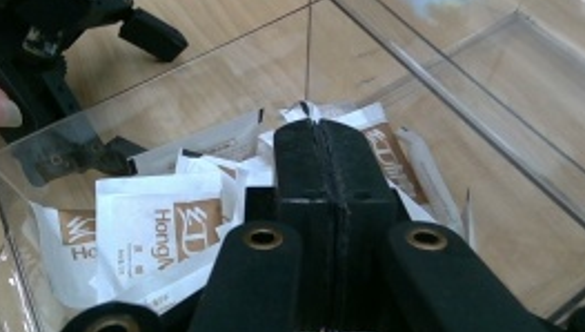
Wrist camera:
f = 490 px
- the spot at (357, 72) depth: 8.2 inches
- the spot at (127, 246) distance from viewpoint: 7.1 inches
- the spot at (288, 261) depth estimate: 2.7 inches
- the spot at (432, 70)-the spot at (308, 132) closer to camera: The spot at (308, 132)
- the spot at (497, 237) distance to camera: 7.5 inches
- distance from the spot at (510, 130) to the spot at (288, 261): 4.8 inches
